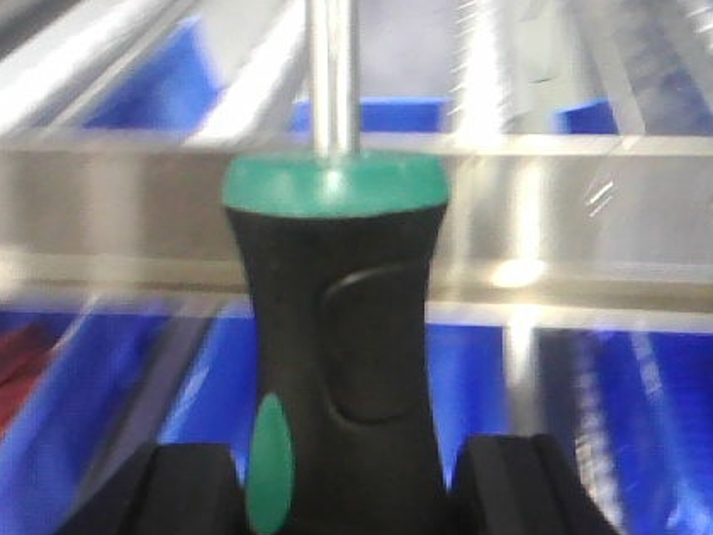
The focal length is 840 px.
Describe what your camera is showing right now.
A black and green tool handle with a metal shaft is upright between dark gripper fingers, with blurry metal rails and bright blue surfaces behind it.
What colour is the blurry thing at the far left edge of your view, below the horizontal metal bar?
Dark red
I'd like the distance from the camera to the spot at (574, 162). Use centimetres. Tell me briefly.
Maybe 38.5 cm.
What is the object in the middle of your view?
It is a tool handle with a metal shaft, which looks like a screwdriver.
